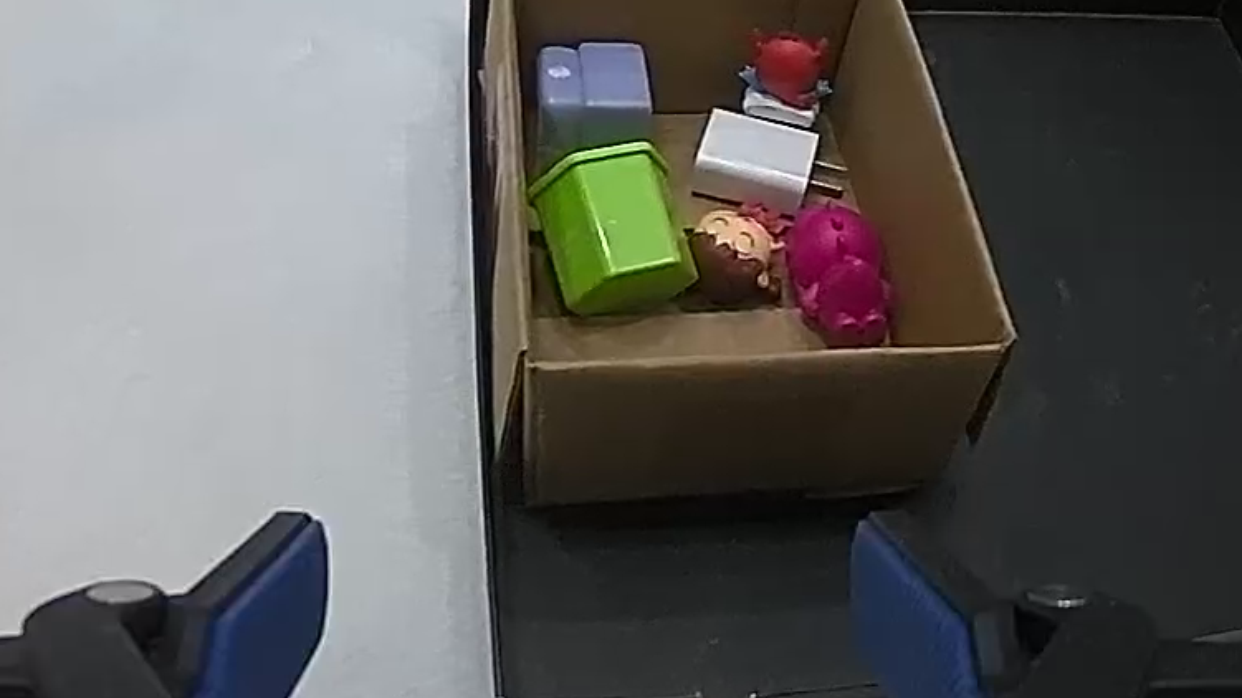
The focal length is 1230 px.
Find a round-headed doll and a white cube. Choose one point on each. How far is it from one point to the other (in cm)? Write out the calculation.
Round-headed doll: pixel (738, 255), depth ≈ 43.9 cm
White cube: pixel (754, 159), depth ≈ 46.8 cm
Gap across the image ≈ 3.8 cm
Depth gap = 46.8 - 43.9 = 2.9 cm
Straight-line distance = √(gap across the image² + depth gap²) = √(3.8² + 2.9²) = 4.8 cm
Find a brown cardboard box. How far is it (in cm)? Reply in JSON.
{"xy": [738, 404], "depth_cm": 35.1}
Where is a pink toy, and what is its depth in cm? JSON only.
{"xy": [839, 268], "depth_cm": 42.6}
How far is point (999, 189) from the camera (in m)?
0.506
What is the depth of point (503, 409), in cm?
37.4
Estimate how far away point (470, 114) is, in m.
0.503
